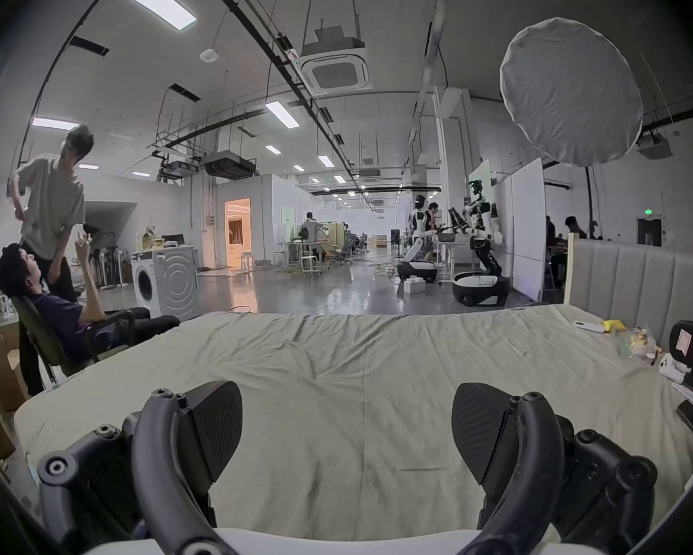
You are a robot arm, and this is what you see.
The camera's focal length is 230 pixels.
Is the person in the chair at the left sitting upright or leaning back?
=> Leaning back
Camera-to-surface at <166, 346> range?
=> around 0.68m
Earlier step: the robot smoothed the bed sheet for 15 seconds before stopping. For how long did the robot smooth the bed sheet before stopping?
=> 15 seconds
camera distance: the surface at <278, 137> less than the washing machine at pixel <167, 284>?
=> nope
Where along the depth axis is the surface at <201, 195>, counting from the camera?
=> around 6.11m
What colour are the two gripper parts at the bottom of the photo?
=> Black
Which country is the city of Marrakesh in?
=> Marrakesh is in Morocco.
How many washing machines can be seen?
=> One
